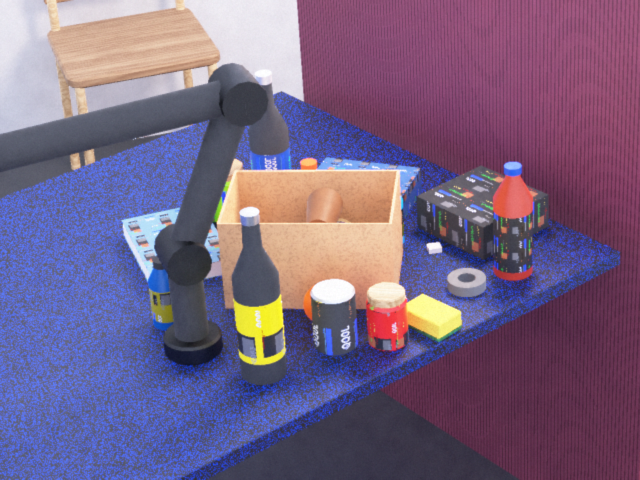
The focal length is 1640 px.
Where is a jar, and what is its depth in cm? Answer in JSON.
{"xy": [387, 316], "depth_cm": 269.9}
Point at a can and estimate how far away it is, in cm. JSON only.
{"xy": [334, 317], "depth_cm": 269.4}
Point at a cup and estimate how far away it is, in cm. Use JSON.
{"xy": [324, 206], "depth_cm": 288.2}
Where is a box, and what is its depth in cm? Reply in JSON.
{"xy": [470, 211], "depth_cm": 300.2}
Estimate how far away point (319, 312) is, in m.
2.70
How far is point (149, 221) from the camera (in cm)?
312.0
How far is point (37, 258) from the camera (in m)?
3.09
